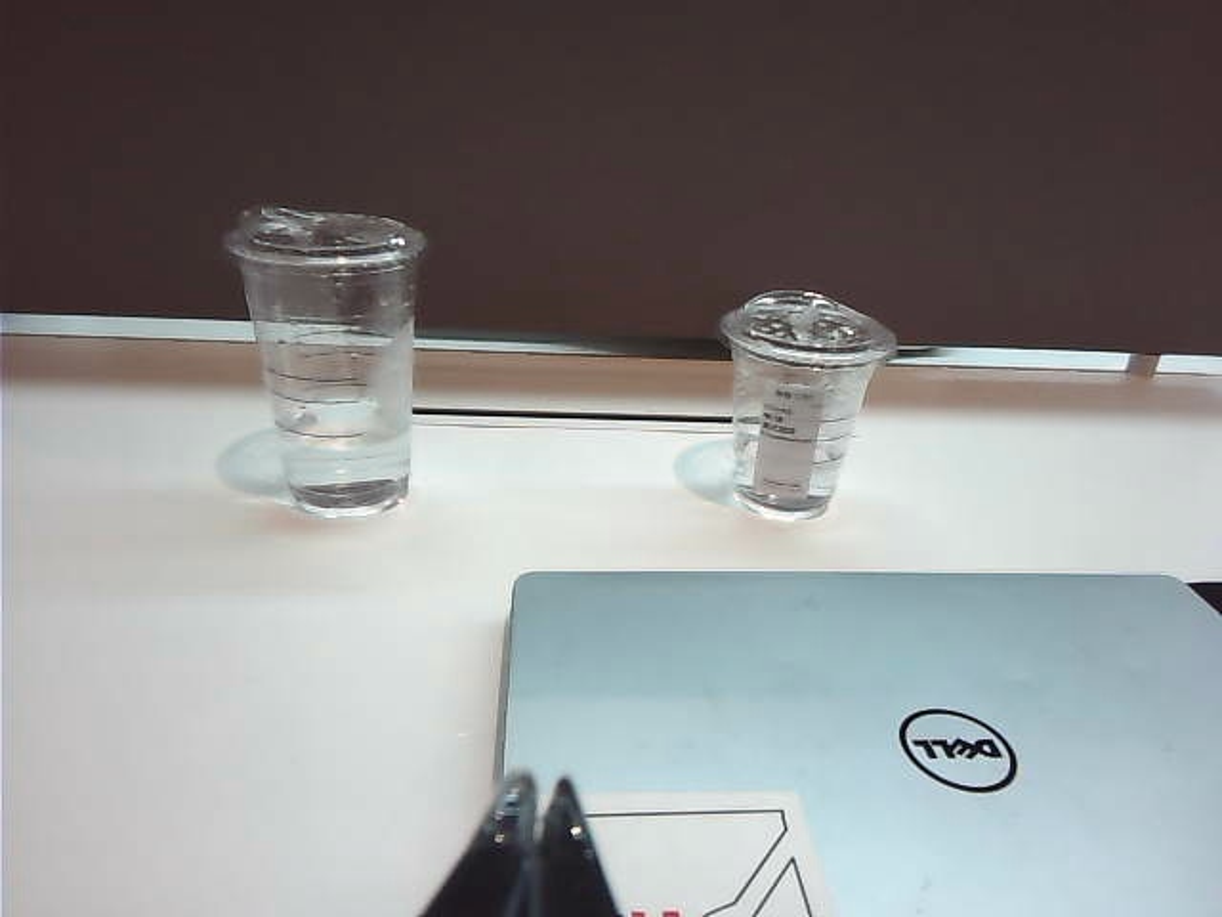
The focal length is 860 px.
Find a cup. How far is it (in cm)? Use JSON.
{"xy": [329, 277], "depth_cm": 40.4}
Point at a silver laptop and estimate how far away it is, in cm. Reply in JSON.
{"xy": [995, 744], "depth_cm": 31.8}
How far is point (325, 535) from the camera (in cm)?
45.7
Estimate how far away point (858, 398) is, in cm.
47.7
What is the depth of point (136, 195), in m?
0.650
